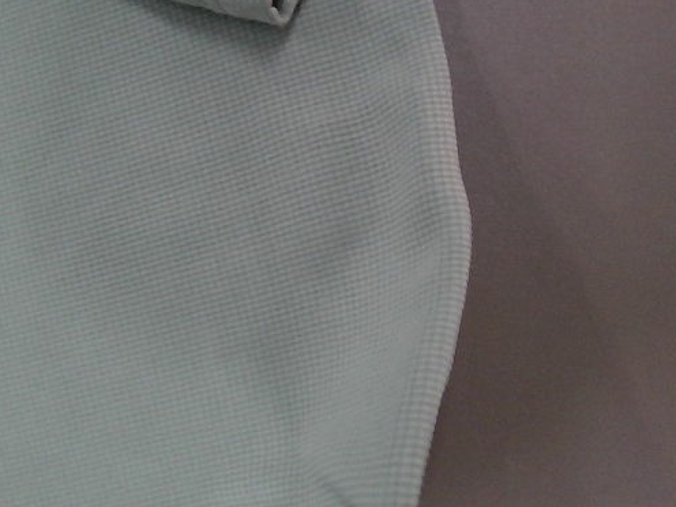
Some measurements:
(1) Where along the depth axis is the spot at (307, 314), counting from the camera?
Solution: 187 mm.
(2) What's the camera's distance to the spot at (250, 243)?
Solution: 189 mm.
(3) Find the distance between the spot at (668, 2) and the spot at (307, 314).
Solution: 137 mm.
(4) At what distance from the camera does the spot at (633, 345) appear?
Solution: 182 mm.
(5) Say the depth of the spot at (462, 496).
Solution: 189 mm.
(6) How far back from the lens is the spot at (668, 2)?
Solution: 178 mm.
